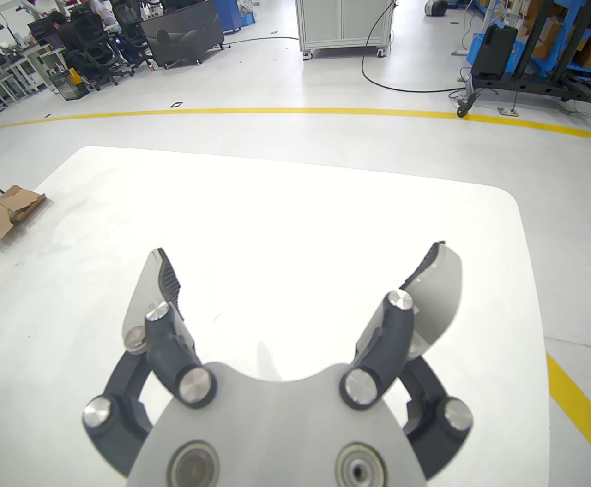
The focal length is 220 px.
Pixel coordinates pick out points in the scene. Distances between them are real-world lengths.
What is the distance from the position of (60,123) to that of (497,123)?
428.3 cm

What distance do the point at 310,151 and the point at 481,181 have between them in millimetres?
971

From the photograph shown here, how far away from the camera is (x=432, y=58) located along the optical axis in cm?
207.7

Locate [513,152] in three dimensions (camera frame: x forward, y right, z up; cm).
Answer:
(115.1, 130.9, 47.7)

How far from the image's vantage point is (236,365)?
0.239m

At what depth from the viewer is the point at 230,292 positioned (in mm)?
289

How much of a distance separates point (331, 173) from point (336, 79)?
86.64 inches

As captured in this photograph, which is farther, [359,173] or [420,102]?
[420,102]

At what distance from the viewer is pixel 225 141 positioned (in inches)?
64.02

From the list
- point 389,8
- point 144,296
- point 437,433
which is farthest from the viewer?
point 389,8

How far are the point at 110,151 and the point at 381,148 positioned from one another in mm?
1348

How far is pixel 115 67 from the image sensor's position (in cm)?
283.3

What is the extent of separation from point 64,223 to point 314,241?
50.9 cm

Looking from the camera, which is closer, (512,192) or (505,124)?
(512,192)

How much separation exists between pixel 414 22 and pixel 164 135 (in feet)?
12.779

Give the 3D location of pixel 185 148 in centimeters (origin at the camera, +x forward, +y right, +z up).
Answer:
(165.1, -78.4, 66.3)

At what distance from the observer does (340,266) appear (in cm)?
28.4

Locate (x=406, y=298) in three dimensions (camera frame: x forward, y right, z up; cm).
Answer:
(7.6, 4.2, -2.2)

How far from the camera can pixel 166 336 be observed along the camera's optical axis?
0.245 feet

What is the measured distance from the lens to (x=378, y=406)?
0.053m

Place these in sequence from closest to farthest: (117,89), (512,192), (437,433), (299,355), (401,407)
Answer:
(437,433) < (401,407) < (299,355) < (512,192) < (117,89)

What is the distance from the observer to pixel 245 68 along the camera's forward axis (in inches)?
99.64
